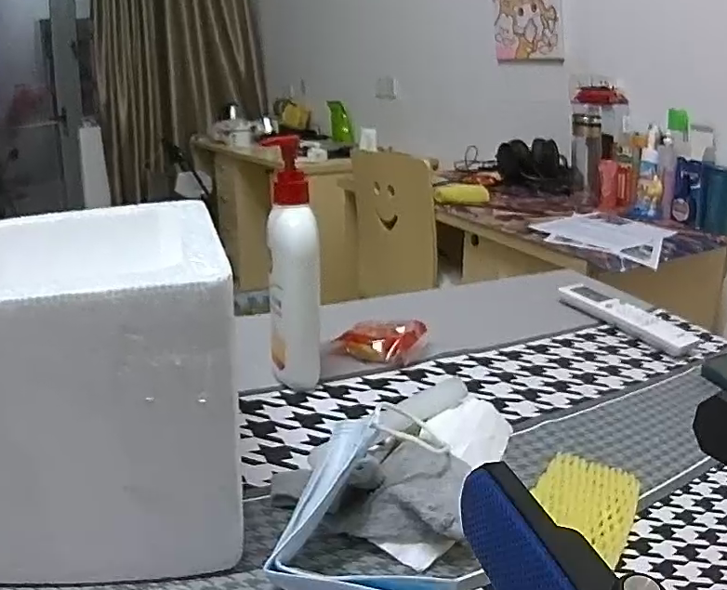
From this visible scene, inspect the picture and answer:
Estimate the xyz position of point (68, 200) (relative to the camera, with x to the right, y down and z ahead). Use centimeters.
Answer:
(-197.6, -66.2, 348.0)

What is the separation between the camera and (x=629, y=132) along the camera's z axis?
1310 millimetres

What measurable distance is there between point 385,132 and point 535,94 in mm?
931

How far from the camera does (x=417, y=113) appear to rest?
2183mm

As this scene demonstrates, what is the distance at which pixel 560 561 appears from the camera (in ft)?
0.260

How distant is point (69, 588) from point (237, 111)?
3.511 metres

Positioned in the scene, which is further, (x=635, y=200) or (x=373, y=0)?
(x=373, y=0)

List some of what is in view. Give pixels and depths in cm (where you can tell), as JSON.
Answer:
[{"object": "white foam box", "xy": [69, 387], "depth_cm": 20.3}, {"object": "yellow foam net", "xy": [586, 494]}, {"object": "grey sock", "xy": [413, 489], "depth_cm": 28.7}]

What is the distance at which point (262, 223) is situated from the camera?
271.9 centimetres

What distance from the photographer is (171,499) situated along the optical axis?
0.772ft

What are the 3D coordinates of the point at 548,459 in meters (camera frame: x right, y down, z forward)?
(0.132, 0.110, 0.370)

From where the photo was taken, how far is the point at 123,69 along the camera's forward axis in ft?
10.711

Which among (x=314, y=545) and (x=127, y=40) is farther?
(x=127, y=40)

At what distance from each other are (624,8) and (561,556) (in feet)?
5.040

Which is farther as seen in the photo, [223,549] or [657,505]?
[657,505]

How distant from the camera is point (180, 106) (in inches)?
138.57

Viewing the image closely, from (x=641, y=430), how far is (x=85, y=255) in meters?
0.425

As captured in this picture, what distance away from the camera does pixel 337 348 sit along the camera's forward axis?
0.526m
